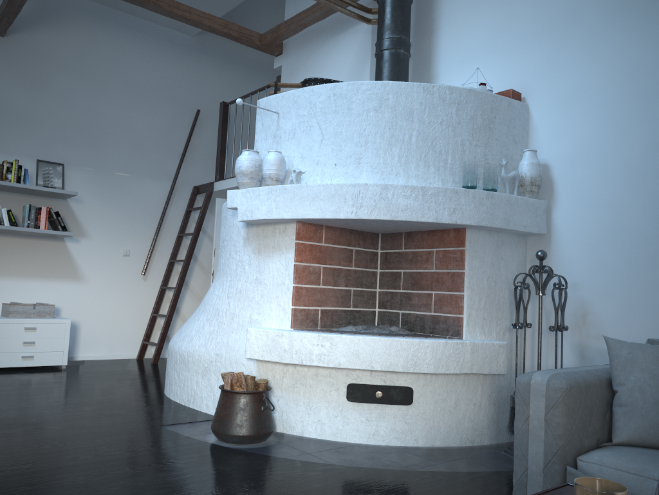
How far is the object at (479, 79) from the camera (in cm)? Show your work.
Edge pixels: (471, 73), (492, 92)
True size ≈ 19.7 cm
Size in the image = √((492 − 471)² + (92 − 73)²) = 28 px
Focal length ≈ 570 px
Distance from the camera = focal length × true size ÷ size in the image = 570 × 19.7 ÷ 28 = 401.0 cm
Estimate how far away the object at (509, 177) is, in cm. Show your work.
Edge pixels: (508, 157), (513, 194)
True size ≈ 24.5 cm
Size in the image = √((513 − 508)² + (194 − 157)²) = 37 px
Distance from the camera = focal length × true size ÷ size in the image = 570 × 24.5 ÷ 37 = 377.4 cm
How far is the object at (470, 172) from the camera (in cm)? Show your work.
Edge pixels: (470, 160), (469, 188)
True size ≈ 18.2 cm
Size in the image = √((470 − 469)² + (188 − 160)²) = 28 px
Distance from the camera = focal length × true size ÷ size in the image = 570 × 18.2 ÷ 28 = 370.5 cm
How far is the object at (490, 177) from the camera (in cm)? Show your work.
Edge pixels: (491, 163), (490, 191)
True size ≈ 17.8 cm
Size in the image = √((491 − 490)² + (191 − 163)²) = 28 px
Distance from the camera = focal length × true size ÷ size in the image = 570 × 17.8 ÷ 28 = 362.4 cm
